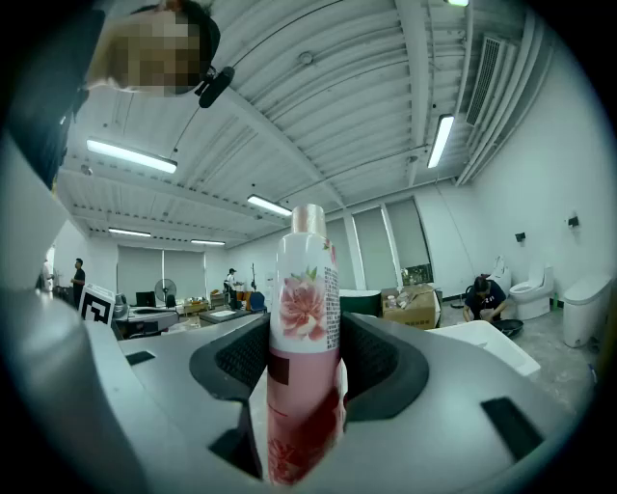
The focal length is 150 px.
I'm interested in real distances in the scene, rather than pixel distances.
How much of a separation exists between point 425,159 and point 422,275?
2.49 meters

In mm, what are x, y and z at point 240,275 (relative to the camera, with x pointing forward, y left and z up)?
(5498, 2773, -1253)

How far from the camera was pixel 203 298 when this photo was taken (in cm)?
505.2

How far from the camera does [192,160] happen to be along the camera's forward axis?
1.56m

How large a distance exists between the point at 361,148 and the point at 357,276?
2.80 metres

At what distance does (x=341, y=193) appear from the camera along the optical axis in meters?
3.29

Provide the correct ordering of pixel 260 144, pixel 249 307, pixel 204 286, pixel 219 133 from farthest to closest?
1. pixel 204 286
2. pixel 249 307
3. pixel 260 144
4. pixel 219 133

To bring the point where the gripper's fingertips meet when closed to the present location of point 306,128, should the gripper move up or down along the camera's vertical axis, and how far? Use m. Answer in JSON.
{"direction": "up", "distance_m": 1.476}

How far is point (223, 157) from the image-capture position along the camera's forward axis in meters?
1.68

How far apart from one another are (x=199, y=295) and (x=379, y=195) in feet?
23.55

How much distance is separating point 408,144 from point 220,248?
23.104 ft

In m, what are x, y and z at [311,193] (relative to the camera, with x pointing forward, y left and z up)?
(3.126, -0.055, 1.127)

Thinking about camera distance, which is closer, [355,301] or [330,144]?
[330,144]

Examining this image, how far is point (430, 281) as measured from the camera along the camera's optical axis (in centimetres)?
276.0

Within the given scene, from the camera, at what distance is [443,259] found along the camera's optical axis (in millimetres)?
2505

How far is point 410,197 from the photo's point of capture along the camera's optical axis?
118.99 inches

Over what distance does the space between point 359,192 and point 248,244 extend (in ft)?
14.35

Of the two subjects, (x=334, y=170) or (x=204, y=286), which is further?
(x=204, y=286)

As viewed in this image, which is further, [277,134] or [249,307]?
[249,307]

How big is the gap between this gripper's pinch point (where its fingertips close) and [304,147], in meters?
2.23

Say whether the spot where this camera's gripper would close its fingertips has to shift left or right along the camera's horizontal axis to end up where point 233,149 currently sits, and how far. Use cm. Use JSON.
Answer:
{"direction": "left", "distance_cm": 98.6}

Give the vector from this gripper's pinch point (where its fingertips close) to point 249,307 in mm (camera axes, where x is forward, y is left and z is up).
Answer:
(4283, 1971, -2018)

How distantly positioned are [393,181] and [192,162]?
382.3 centimetres

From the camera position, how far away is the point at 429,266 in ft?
9.18

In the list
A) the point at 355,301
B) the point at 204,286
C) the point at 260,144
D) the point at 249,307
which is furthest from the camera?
the point at 204,286

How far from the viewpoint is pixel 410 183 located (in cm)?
268.4

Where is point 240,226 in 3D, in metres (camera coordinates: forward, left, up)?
(4.396, 2.200, 0.580)
